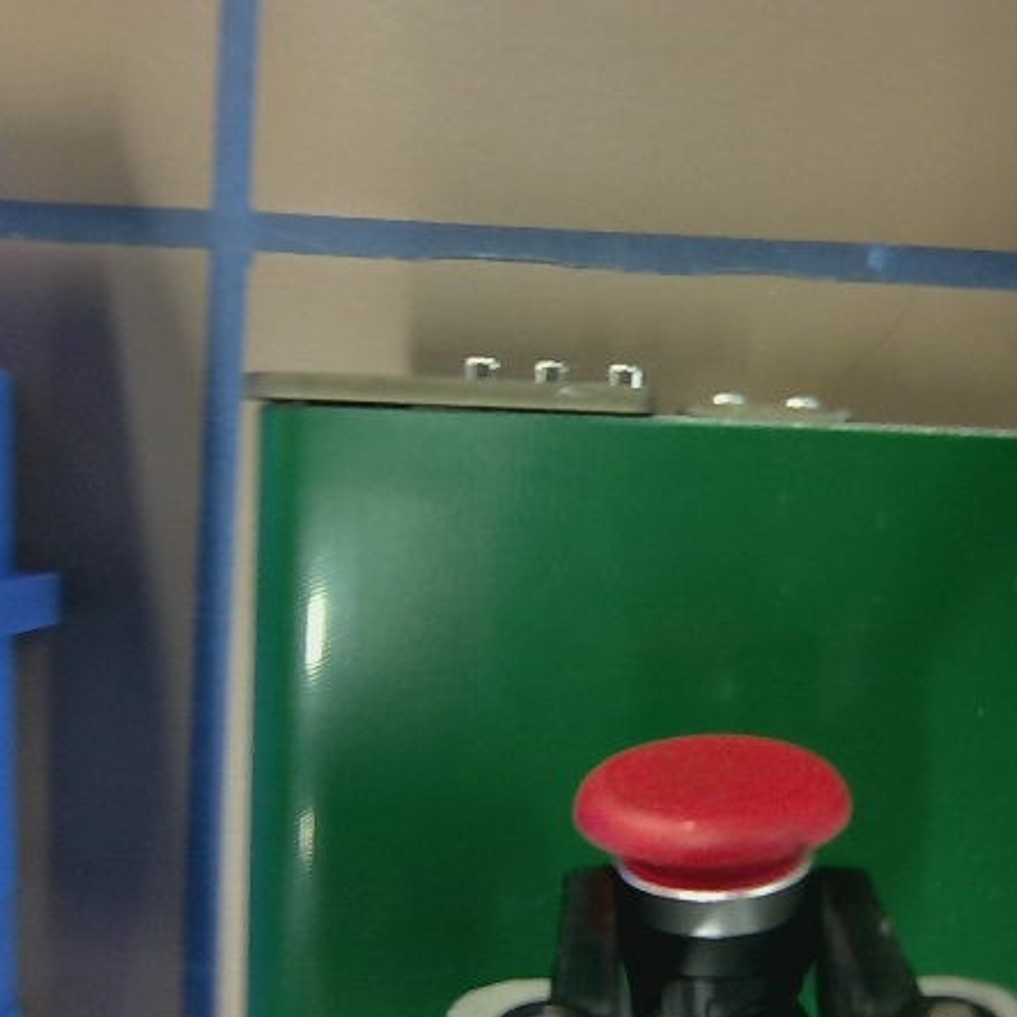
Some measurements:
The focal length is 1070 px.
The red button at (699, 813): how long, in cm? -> 3.7 centimeters
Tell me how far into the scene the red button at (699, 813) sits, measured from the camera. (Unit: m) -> 0.141 meters
